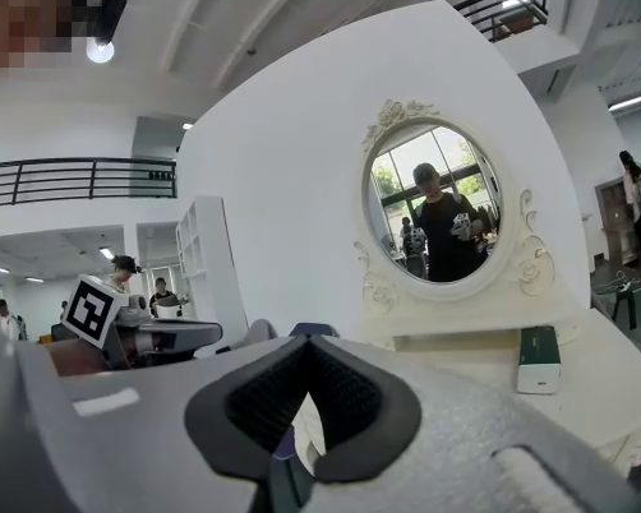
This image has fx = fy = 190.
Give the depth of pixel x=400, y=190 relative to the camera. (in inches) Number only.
25.1

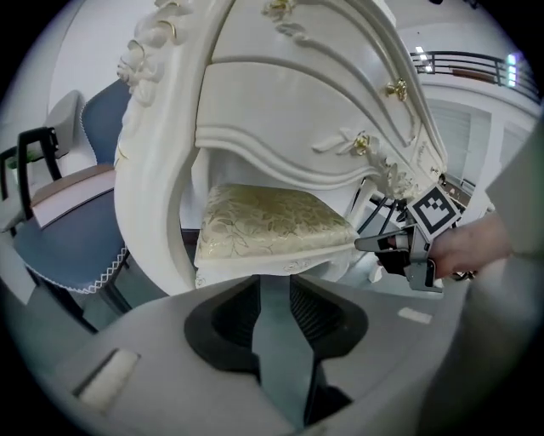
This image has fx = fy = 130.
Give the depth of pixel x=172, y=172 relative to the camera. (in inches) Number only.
3.5

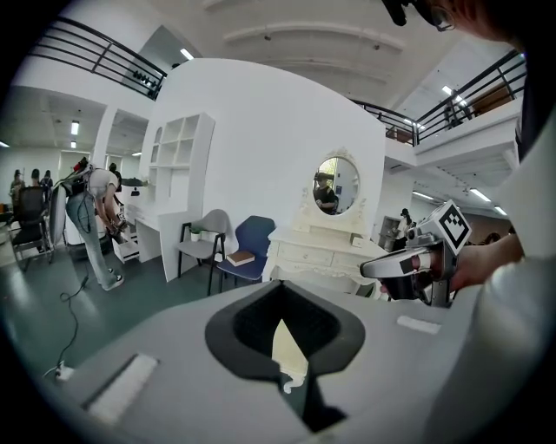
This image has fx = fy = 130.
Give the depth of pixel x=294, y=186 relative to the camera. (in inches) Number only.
48.9

